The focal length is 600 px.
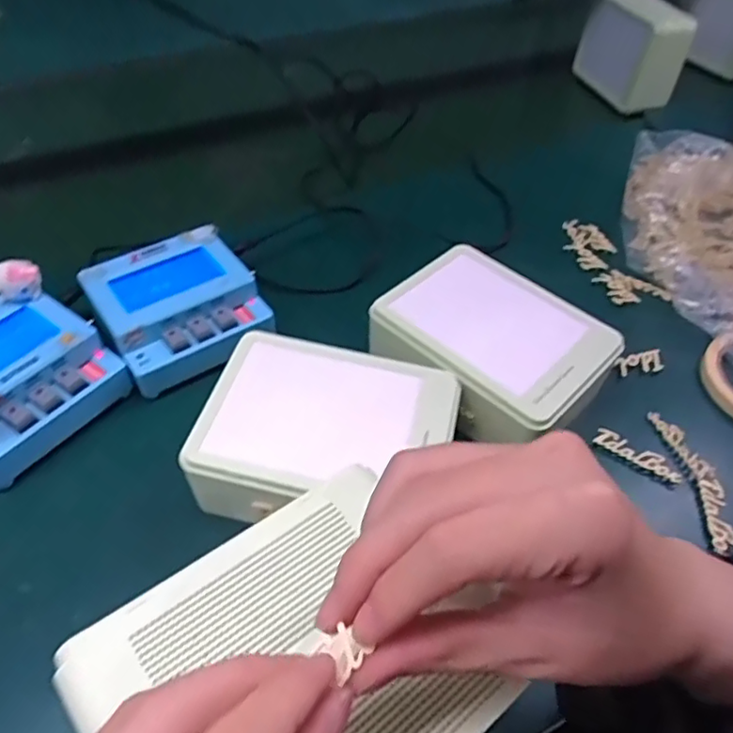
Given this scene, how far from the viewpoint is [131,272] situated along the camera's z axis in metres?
0.425

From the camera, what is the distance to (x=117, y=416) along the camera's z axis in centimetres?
40.3

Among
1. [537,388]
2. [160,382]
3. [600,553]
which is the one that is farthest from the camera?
[160,382]

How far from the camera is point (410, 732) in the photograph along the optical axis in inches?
7.76

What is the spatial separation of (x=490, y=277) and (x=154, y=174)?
405 millimetres

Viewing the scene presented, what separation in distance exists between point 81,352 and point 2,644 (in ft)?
0.565

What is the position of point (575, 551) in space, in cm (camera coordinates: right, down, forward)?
(5.2, 4.6, 15.0)

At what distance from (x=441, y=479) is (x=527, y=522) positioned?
0.031 m

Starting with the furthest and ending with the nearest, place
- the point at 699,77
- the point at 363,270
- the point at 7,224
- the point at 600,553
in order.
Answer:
the point at 699,77
the point at 7,224
the point at 363,270
the point at 600,553

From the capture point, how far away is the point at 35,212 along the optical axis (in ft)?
1.988

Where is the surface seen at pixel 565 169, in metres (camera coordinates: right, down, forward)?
(0.221, -0.219, 0.673)

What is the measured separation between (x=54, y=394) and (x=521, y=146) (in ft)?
1.887

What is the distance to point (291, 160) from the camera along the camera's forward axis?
625mm

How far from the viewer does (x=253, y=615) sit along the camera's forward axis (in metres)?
0.220

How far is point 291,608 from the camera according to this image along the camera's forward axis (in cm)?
22.3

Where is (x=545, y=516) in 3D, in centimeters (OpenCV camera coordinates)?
(4.5, 3.8, 15.2)

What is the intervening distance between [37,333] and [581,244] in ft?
1.429

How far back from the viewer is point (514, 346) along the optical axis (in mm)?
429

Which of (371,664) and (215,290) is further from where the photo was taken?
(215,290)

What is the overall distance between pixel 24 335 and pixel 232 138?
0.339 metres

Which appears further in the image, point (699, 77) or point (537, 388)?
point (699, 77)

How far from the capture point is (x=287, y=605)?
22.3 centimetres

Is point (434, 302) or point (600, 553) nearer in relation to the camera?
point (600, 553)
